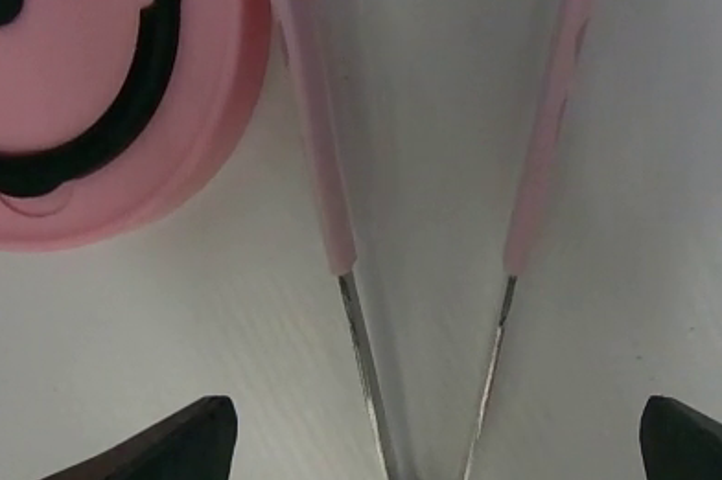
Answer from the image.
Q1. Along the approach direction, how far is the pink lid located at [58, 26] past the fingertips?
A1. 0.075 meters.

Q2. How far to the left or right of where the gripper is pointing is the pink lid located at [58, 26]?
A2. Left 0.086 meters.

